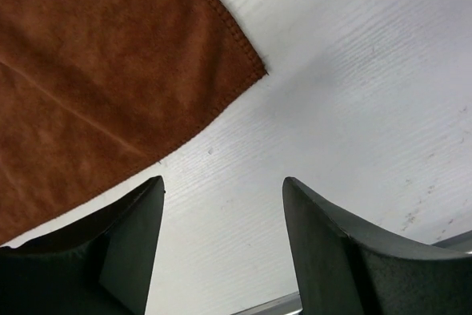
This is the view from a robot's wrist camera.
What's the approach distance from the fingertips to the rust-brown towel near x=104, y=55? [cm]
Answer: That'd be 9.7 centimeters.
Does the rust-brown towel sit on the left-hand side of the gripper in this picture?
Answer: yes
